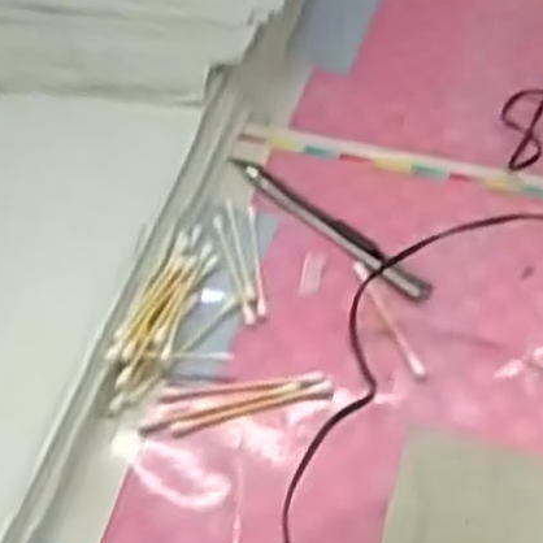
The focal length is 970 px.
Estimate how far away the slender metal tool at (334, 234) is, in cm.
48.0
